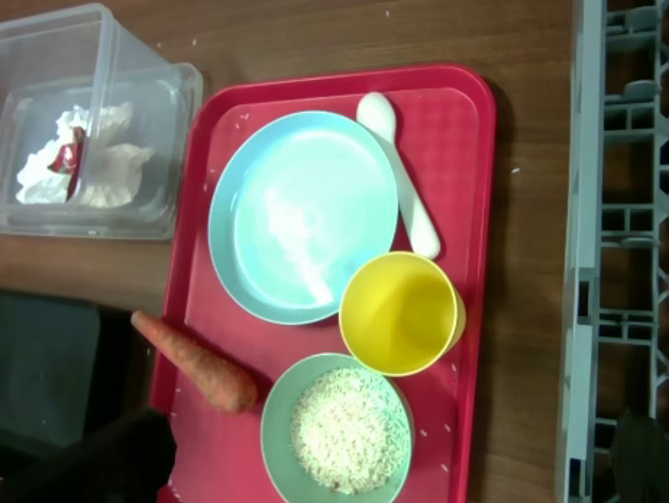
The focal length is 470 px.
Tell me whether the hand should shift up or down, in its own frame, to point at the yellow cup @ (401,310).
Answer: down
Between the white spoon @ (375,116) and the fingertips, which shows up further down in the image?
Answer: the fingertips
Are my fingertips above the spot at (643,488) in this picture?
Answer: yes
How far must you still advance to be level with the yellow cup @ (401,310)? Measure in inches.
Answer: roughly 9.4 in
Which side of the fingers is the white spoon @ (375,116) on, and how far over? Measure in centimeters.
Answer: left: 1.3 cm
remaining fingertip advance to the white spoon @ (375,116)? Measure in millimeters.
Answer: roughly 338 mm
